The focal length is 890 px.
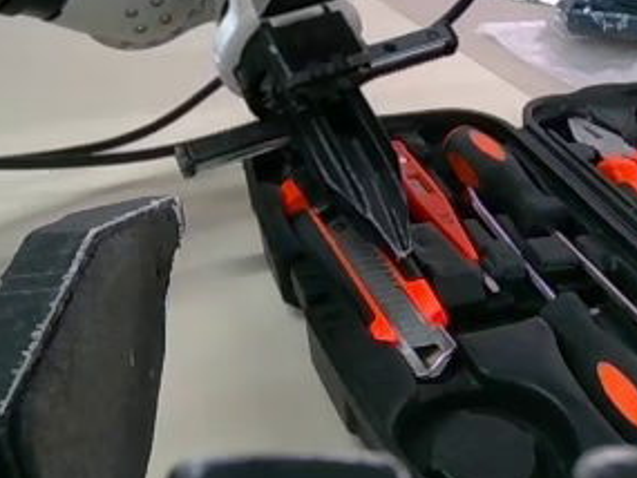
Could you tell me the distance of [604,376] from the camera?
0.306m

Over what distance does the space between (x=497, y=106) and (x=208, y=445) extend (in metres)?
0.319

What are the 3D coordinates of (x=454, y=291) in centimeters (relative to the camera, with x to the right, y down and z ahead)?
(5.3, 2.0, 34.3)

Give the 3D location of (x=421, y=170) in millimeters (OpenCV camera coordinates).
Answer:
(49, -33, 417)

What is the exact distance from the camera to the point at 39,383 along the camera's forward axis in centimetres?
6.5

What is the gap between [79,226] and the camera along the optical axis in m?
0.084

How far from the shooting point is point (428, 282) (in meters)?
0.348

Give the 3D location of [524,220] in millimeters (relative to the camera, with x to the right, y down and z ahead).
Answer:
(90, -9, 384)

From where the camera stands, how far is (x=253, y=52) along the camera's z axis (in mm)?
339

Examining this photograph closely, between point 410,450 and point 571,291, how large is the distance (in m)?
0.107

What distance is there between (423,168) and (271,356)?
0.431 ft

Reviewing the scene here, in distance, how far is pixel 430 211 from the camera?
15.11 inches

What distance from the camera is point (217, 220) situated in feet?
1.378

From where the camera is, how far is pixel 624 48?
24.20 inches

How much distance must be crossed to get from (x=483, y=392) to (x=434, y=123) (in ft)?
0.611

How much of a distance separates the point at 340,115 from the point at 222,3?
8.0 cm

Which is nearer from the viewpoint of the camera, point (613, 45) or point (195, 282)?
point (195, 282)

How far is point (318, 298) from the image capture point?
1.125 feet

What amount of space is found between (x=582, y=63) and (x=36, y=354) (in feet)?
1.936
